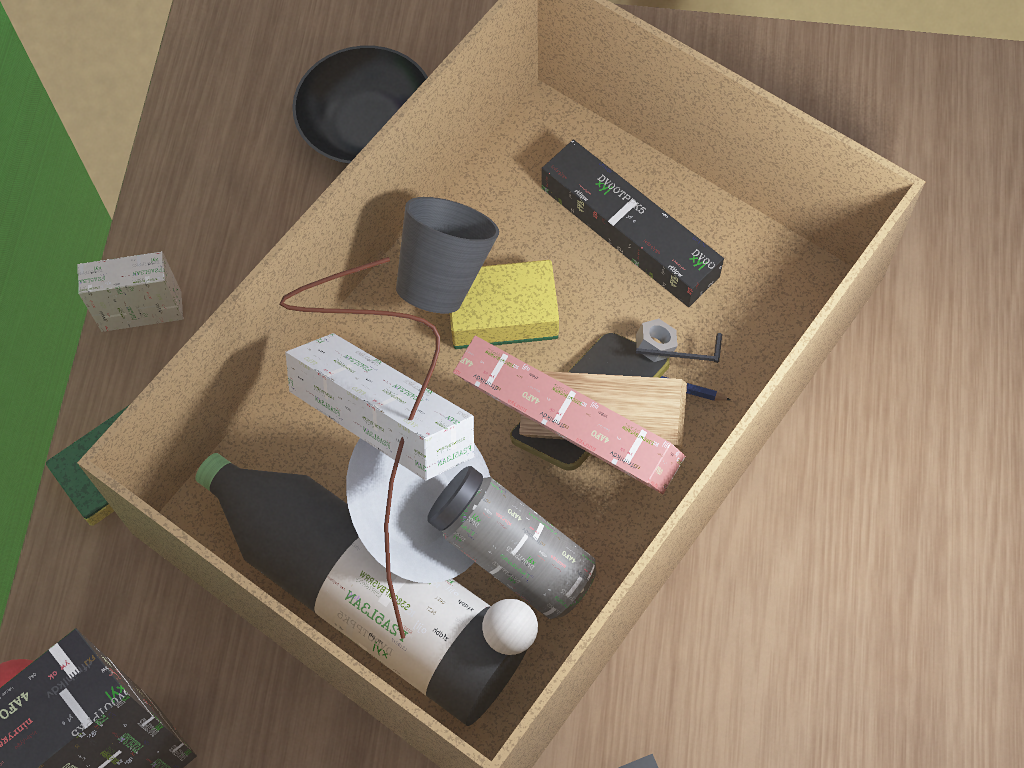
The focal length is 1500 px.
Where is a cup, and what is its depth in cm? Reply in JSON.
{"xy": [440, 256], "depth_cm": 127.1}
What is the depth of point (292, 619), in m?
1.100
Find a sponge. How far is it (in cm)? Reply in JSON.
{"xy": [508, 306], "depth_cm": 134.6}
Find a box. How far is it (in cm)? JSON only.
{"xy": [380, 405], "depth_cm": 115.0}
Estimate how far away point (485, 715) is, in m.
1.235
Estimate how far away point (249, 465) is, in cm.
133.0
